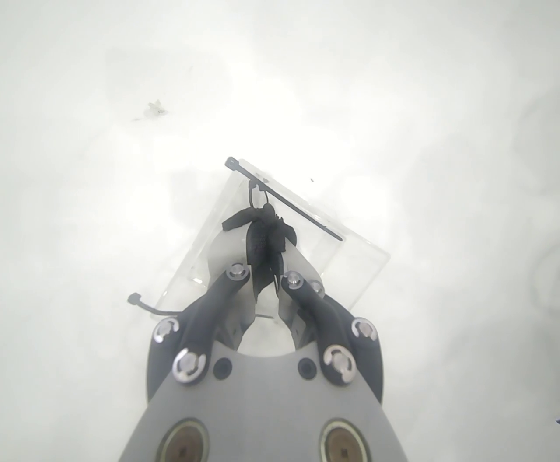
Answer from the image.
distance camera to the surface at x=54, y=431 (inches) = 6.1
sensor-to-surface at x=445, y=414 distance (inches) = 7.1
distance from camera to the surface at x=368, y=85 (inches) = 5.0
